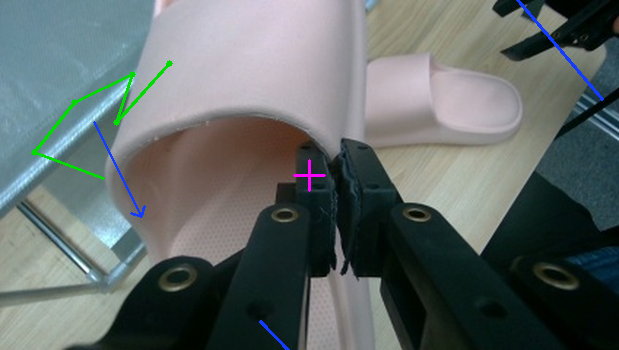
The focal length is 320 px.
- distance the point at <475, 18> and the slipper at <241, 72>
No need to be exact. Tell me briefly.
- Approximately 45 cm.
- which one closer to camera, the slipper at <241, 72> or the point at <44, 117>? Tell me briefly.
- The slipper at <241, 72>, I think.
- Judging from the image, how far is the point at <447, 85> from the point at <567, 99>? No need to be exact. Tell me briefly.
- About 18 cm, straight-line.
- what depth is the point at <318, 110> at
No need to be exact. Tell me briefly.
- Depth: 12 cm.
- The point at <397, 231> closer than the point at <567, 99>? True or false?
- true
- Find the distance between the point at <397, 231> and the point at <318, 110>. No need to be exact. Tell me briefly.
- roughly 6 cm
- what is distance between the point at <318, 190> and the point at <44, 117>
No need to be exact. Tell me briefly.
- Estimated: 18 cm.
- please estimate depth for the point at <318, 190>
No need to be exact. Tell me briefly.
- That's 9 cm.
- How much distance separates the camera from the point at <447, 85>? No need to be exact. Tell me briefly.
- Roughly 37 cm from the viewpoint.
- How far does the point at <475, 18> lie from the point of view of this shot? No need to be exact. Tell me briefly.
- It's roughly 43 cm from the lens.
